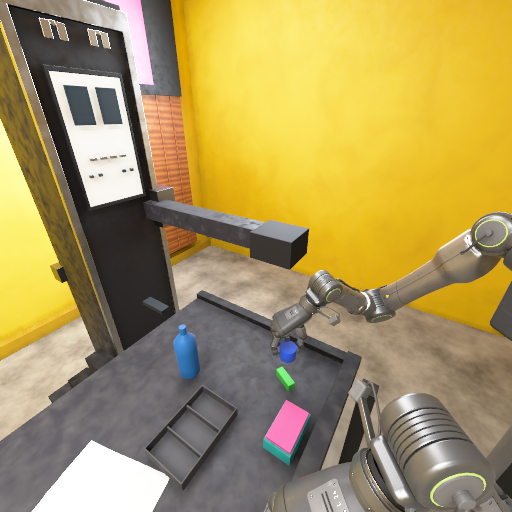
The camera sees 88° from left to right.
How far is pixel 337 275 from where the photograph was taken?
2617mm

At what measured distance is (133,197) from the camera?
1179 mm

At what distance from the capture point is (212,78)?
2.506 meters

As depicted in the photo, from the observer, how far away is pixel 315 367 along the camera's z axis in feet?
3.101

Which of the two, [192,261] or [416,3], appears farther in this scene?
[192,261]

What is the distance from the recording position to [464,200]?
183.3 cm

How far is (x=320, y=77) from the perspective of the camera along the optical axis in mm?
2013

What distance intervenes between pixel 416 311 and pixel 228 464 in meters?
2.175

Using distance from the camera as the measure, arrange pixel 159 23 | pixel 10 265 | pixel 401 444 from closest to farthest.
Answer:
pixel 401 444
pixel 10 265
pixel 159 23

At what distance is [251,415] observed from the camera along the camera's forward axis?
0.796m

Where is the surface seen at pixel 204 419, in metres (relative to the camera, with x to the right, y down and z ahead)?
(-0.147, 0.468, 0.761)

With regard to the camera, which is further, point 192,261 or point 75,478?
point 192,261

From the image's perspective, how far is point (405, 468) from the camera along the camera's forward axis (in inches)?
9.78

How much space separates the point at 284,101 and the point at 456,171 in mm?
1398

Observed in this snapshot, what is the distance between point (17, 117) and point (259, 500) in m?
1.376

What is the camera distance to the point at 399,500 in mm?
249

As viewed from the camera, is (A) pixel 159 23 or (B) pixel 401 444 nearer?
(B) pixel 401 444

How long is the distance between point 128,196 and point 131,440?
905 mm

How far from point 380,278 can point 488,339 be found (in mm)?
859

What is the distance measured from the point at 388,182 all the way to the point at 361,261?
2.375 ft

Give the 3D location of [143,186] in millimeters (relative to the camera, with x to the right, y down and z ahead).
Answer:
(-510, -315, 1206)

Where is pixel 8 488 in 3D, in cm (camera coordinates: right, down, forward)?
(-59.9, 56.2, 64.3)

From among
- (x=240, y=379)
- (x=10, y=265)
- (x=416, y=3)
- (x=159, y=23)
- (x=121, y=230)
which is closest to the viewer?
(x=240, y=379)
